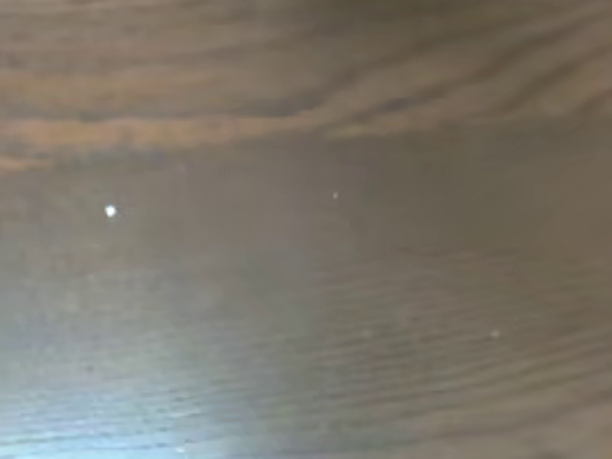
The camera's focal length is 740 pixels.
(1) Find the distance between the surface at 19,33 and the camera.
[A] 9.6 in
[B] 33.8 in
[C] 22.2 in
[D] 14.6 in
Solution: [D]
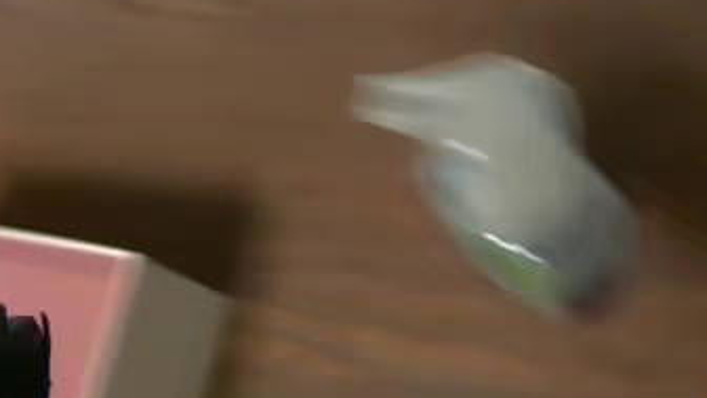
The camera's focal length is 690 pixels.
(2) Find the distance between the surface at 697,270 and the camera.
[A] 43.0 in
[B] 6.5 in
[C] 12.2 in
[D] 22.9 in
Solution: [C]
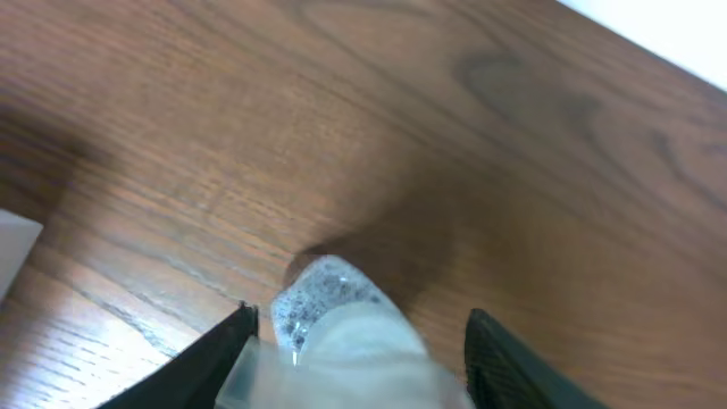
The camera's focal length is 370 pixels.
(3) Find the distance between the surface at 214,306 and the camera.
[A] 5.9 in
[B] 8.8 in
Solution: [B]
